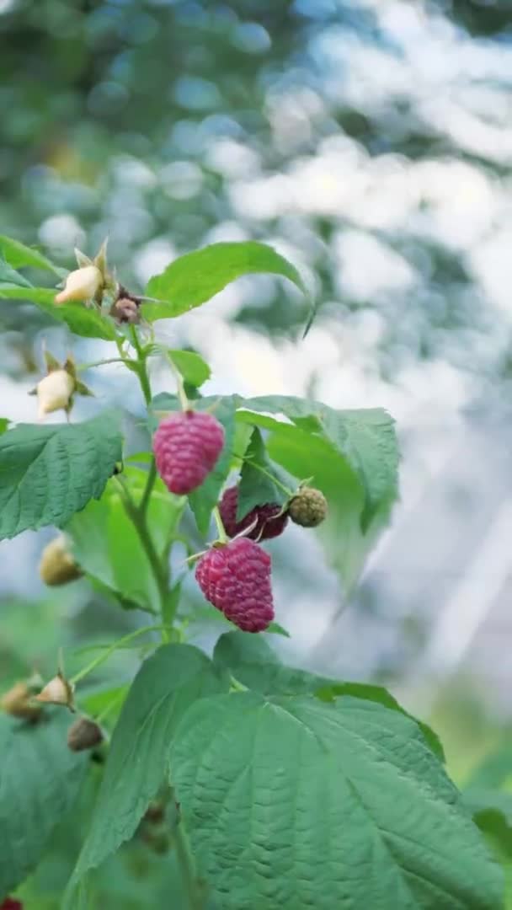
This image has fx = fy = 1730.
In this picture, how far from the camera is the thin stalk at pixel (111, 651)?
Its depth is about 0.445 m.
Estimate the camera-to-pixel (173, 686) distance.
Maybe 0.410 m.
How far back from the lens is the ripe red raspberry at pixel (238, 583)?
It's 0.389 m away.
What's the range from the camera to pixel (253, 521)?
That's 0.413 m.
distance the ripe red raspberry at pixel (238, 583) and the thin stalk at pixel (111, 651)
I'd say 0.068 m.
